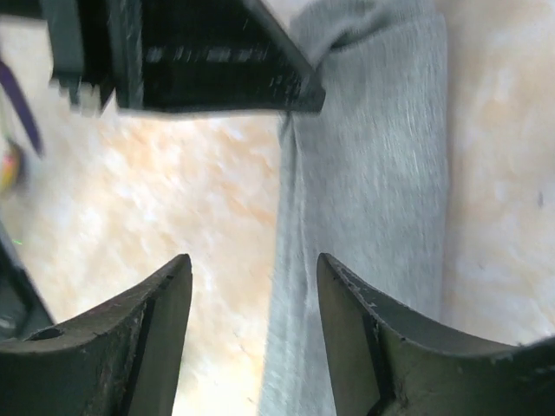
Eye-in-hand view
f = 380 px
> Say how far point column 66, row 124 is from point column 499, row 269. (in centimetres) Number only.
36.2
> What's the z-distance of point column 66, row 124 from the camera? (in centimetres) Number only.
34.4
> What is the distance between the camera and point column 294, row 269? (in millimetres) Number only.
221
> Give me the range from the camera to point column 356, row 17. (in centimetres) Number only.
20.2
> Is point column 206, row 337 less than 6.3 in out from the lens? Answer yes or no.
No.
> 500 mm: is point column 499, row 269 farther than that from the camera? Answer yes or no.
No.
